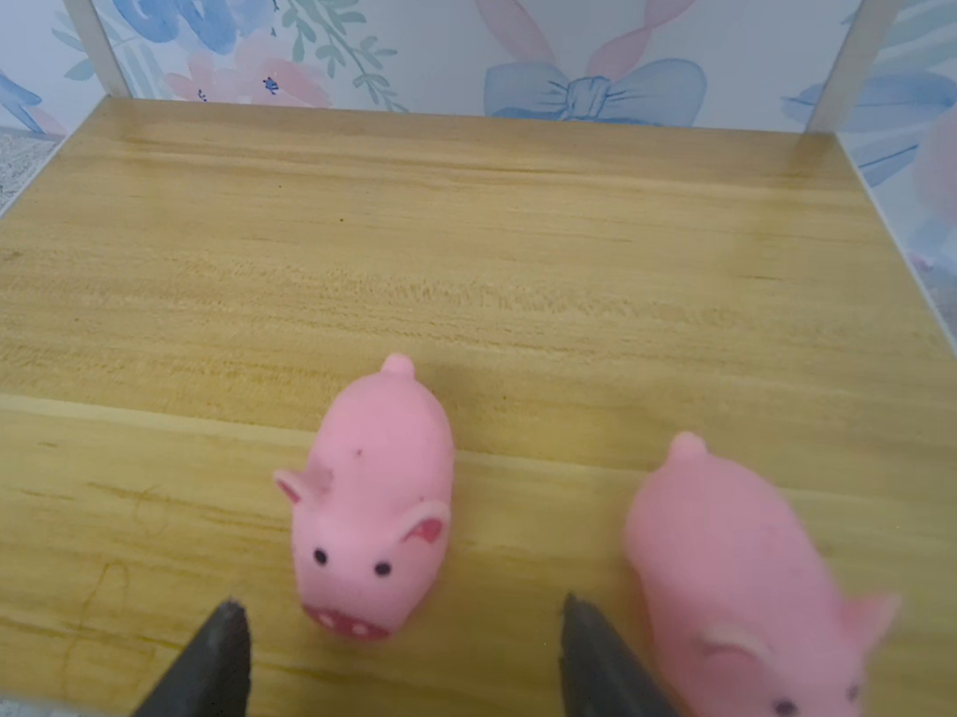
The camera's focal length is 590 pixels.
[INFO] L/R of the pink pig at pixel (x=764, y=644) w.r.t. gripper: Right
